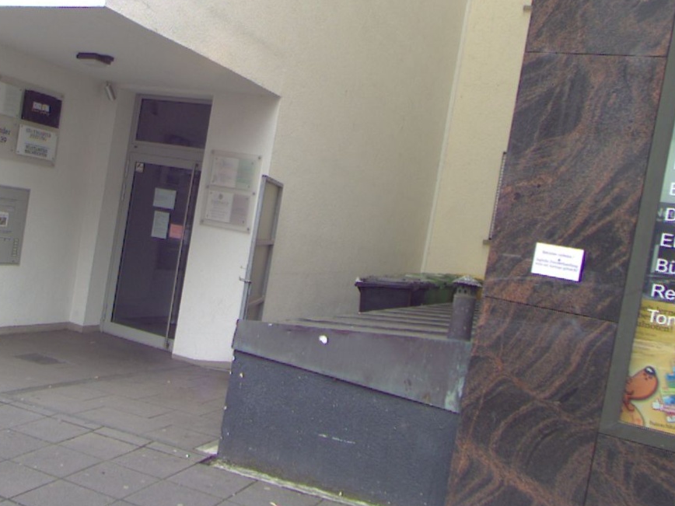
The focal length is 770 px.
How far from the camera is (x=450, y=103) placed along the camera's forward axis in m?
14.7

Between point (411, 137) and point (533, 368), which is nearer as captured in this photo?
point (533, 368)

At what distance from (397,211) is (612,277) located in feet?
28.7

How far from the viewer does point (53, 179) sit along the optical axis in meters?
8.18

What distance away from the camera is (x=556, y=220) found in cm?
405

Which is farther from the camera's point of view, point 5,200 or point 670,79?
point 5,200

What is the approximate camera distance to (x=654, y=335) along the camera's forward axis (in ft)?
13.2

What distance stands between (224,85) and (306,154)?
1.49 m

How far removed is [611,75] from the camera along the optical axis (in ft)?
13.1

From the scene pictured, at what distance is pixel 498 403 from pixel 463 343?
1.35 feet

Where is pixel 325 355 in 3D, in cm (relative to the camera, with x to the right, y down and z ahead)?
(-8, 57, 449)

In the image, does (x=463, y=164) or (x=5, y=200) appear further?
(x=463, y=164)

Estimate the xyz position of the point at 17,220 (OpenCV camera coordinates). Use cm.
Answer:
(-338, -33, 770)

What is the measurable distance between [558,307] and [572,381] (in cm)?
34

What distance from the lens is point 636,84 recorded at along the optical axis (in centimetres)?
391

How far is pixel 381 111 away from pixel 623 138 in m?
7.33

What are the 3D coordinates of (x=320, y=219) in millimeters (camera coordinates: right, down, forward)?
(-241, -394, 9595)

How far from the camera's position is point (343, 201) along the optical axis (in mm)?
10296

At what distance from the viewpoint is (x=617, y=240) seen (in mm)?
3955

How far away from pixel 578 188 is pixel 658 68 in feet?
2.03

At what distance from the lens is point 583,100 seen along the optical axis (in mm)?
3998

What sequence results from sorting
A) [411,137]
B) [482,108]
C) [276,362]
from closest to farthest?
[276,362] < [411,137] < [482,108]

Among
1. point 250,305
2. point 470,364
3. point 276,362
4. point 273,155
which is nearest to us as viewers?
point 470,364
